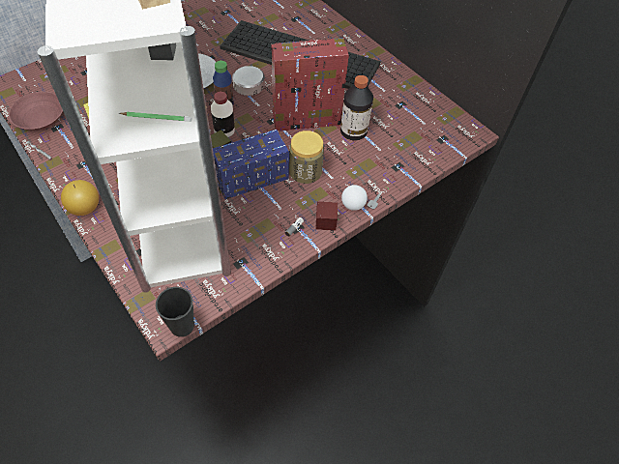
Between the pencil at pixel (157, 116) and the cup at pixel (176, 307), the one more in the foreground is the pencil.
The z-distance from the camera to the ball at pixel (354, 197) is 123 cm.
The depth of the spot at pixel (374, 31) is 160 cm.
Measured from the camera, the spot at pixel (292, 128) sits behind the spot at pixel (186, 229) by 19 cm.
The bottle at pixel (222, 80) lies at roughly 137 cm from the camera.
